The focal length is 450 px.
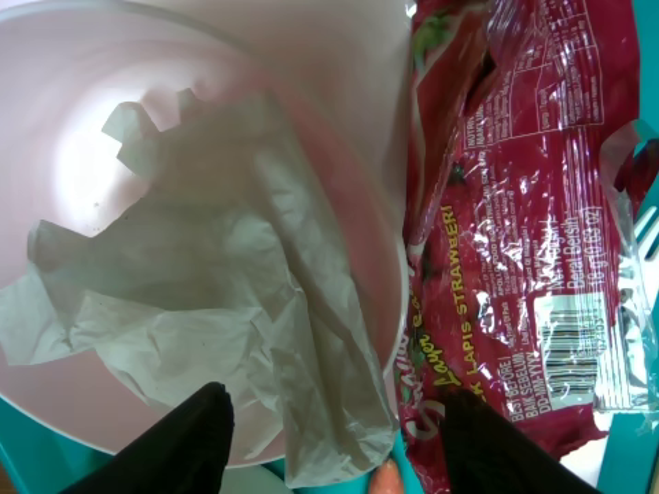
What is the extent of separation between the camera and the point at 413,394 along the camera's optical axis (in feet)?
0.385

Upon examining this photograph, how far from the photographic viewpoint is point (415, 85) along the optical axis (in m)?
0.111

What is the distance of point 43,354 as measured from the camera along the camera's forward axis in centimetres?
10.1

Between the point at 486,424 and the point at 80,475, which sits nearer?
the point at 486,424

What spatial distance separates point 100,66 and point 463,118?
91 millimetres

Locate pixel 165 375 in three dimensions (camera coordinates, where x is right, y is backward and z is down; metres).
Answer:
(-0.041, -0.113, 0.032)

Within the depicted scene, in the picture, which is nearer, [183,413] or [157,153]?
[183,413]

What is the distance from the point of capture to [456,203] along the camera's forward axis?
113 millimetres

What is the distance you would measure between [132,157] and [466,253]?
8.8 centimetres

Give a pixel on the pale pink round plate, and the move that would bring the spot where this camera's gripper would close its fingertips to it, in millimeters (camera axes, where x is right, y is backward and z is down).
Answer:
[10,163], offset (-86, -24, -56)

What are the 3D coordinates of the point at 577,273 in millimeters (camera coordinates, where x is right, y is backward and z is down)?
(64, -113, 7)

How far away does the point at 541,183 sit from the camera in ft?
0.353

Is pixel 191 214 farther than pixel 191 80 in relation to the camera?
No

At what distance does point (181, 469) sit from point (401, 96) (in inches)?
4.19

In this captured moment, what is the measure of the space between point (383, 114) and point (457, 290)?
0.054 m

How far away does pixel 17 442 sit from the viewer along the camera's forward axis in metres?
0.193

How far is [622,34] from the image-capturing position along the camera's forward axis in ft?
0.313

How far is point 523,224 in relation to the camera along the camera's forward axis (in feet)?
0.366
